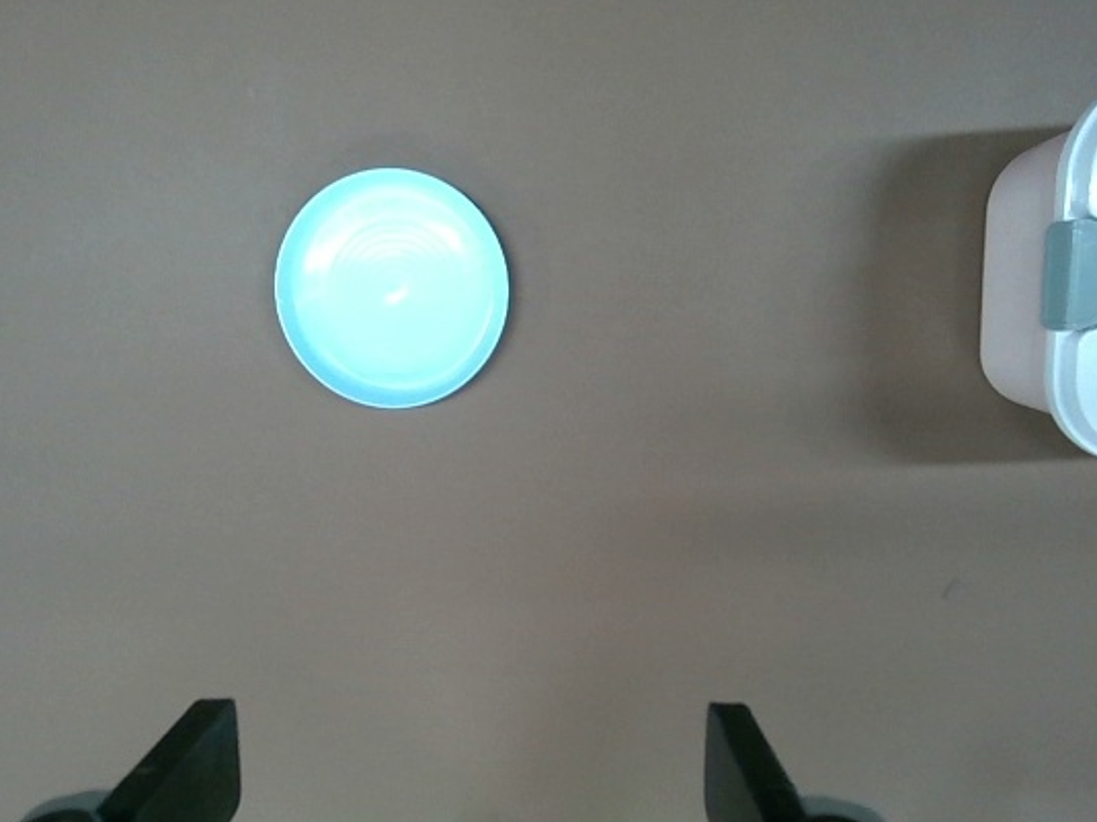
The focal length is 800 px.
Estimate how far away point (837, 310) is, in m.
0.627
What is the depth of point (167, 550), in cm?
68.6
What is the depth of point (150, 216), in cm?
63.3
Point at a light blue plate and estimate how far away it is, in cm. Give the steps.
Position in the image: (394, 279)
Opposite edges: (391, 169), (391, 406)
Size in the image = 406 − 169 = 237 px
Actual size ≈ 18.3 cm
Depth = focal length × actual size ÷ size in the image = 800 × 18.3 ÷ 237 = 61.8 cm
